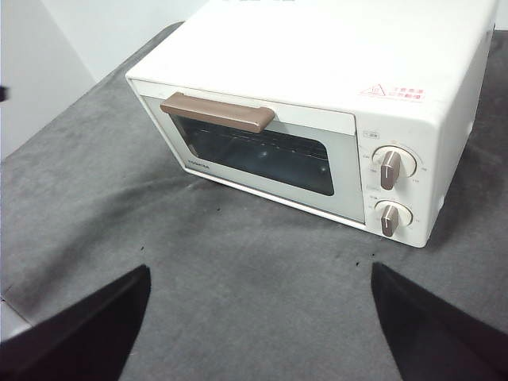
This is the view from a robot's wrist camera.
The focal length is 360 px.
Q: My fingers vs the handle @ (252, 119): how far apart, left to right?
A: Left 8 mm.
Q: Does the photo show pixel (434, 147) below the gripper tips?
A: No.
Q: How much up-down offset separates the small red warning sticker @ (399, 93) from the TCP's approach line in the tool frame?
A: Up 41 mm.
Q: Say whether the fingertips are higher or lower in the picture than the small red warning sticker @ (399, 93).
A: Lower.
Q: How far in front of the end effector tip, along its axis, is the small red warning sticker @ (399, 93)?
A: 186 mm.
